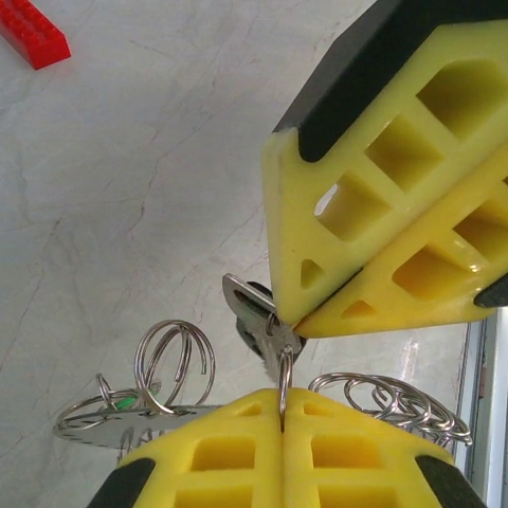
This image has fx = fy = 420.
Prompt: Fingertips: closer than 620 millimeters to the red block?
[a] Yes [b] No
Response: [a]

